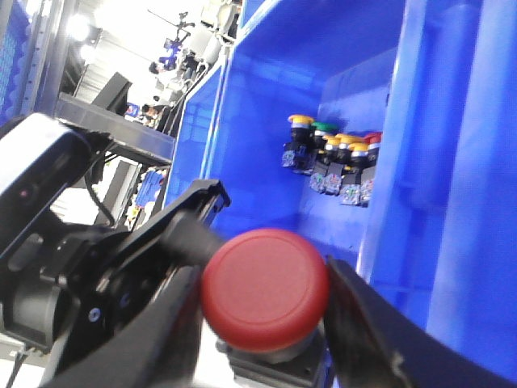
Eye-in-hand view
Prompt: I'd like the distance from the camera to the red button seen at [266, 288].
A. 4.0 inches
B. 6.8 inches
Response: A

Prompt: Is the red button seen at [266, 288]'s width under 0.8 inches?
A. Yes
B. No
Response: B

